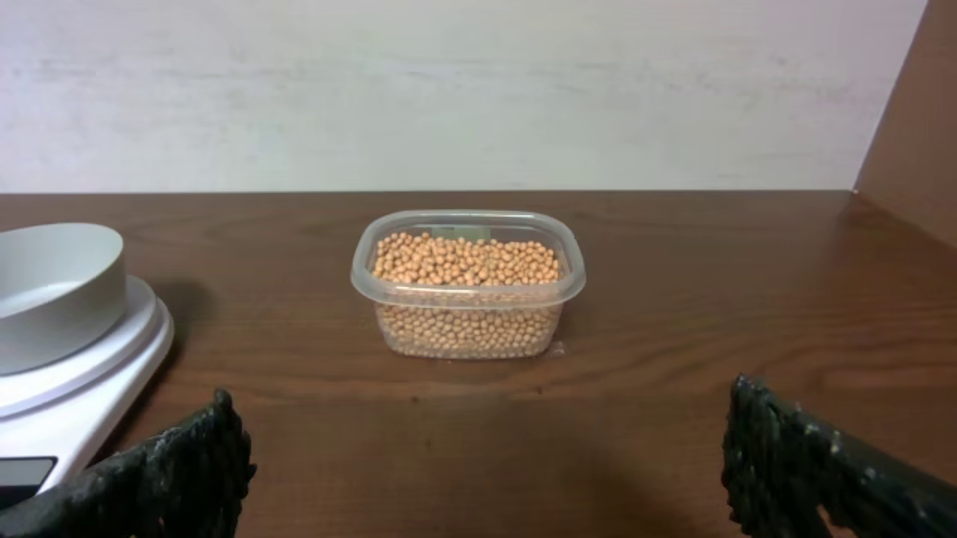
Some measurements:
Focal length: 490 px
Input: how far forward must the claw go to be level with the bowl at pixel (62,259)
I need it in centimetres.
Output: 22.1 centimetres more.
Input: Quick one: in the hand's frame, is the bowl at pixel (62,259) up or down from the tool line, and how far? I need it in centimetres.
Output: In the tool frame, the vertical correction needed to align with the bowl at pixel (62,259) is 5.8 centimetres down.
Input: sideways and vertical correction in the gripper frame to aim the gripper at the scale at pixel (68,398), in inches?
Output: It's 9.2 inches to the left and 4.4 inches down.
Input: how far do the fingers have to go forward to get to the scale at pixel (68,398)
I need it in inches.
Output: Estimated 5.7 inches.
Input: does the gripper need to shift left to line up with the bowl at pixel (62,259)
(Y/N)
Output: Y
